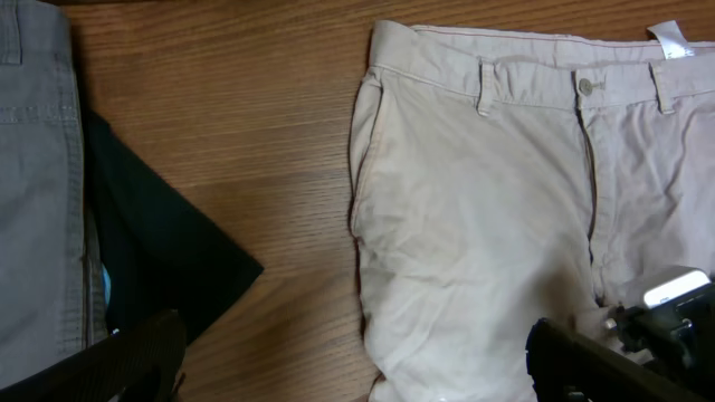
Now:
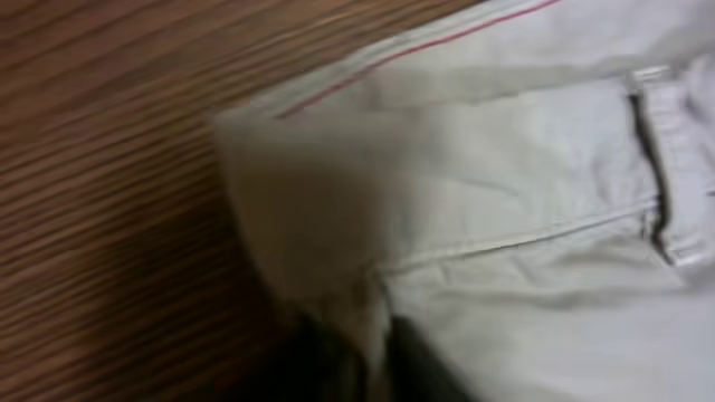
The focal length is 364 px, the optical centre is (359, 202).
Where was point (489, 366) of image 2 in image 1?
[474, 179]
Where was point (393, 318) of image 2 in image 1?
moved
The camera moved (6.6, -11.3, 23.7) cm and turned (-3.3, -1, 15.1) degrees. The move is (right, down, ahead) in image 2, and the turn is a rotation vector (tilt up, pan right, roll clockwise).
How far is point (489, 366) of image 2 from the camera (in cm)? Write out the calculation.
In image 1: (474, 179)
Lens distortion: small
Corrected for the turn = (474, 179) rotated by (3.3, 1, -15.1) degrees = (469, 127)
Parallax in y = 127 - 366 = -239 px
Pixels from centre = 127 - 202 = -75 px
Depth = (focal length × move down - pixels from centre × move ahead) / parallax = (364 × (-11.3) - (-75) × 23.7) / (-239) = (-4113.2 - (-1777.5)) / (-239) = -2335.7 / (-239) = 9.8 cm
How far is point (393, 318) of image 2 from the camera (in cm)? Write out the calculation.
In image 1: it moved, so can't triangulate
Depth ≈ 9.4 cm
